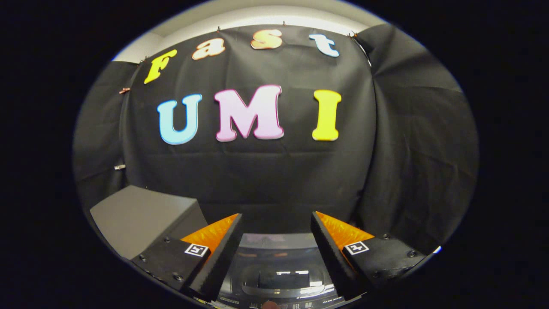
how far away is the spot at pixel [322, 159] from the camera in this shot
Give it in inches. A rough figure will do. I'd estimate 22in.
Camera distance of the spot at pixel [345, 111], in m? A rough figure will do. Approximately 0.49m.
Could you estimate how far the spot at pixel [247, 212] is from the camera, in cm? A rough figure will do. Depth: 62cm.
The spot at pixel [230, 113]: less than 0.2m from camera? No
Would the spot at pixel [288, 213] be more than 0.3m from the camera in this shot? Yes
